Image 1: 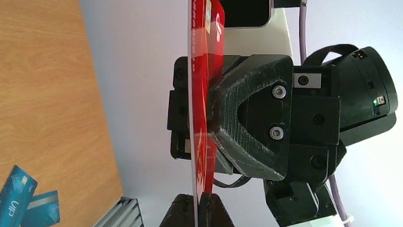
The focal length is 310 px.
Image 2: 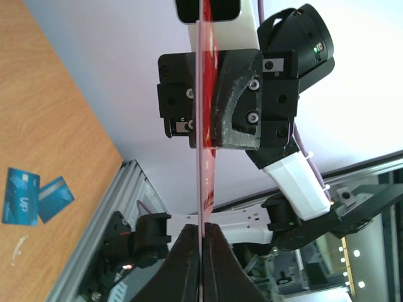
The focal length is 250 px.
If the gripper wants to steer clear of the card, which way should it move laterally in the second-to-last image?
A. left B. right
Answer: B
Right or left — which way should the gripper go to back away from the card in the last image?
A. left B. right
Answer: B
